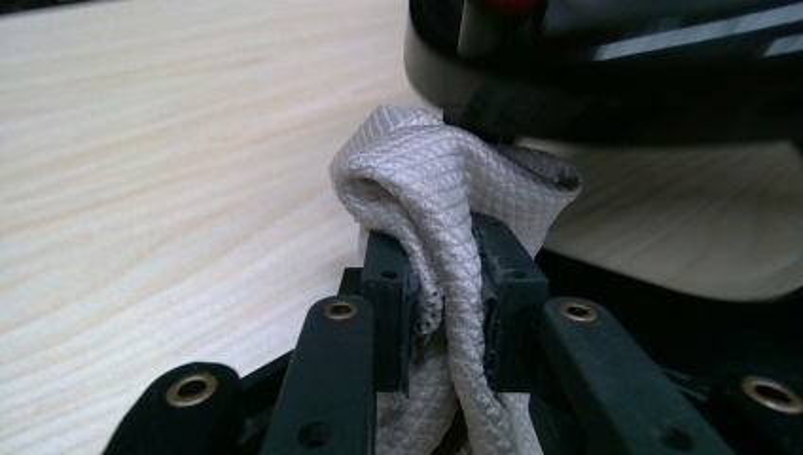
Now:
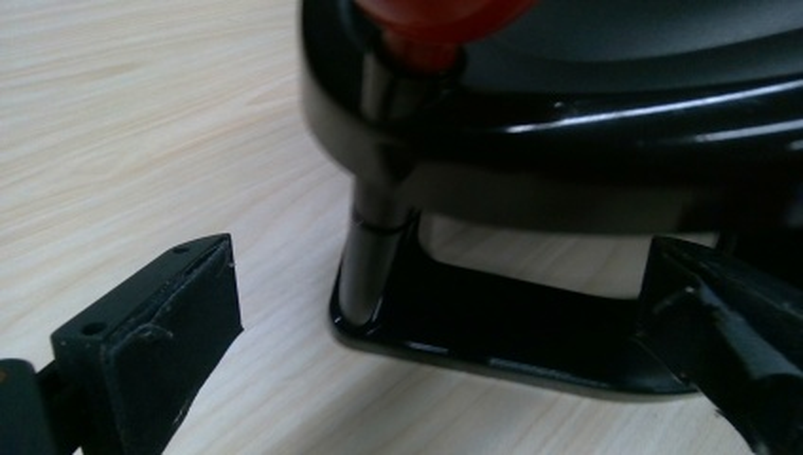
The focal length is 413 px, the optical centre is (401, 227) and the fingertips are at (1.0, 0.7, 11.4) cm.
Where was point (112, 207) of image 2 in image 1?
[237, 167]
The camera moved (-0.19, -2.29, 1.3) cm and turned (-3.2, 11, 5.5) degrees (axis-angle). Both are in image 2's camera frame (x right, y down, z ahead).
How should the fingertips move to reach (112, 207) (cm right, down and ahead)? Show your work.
In image 1: (237, 167)
Lens distortion: small
Without the rotation = (237, 167) rotated by (3.2, -11, -5.5) degrees = (127, 158)
Parallax in y = 158 − 207 = -49 px
Pixels from centre = 158 − 227 = -69 px
Depth = (focal length × move down − pixels from centre × move ahead) ÷ parallax = (413 × (-2.29) − (-69) × 1.3) ÷ (-49) = (-945.77 − (-89.7)) ÷ (-49) = -856.07 ÷ (-49) = 17.5 cm
Right of the camera ≈ -12.4 cm
Down from the camera ≈ -0.9 cm
From the fingertips = (right, down, depth) − fingertips = (-12.4, -0.9, 17.5) − (1.0, 0.7, 11.4) = (-13.4, -1.6, 6.1) cm
Between the fingers? no
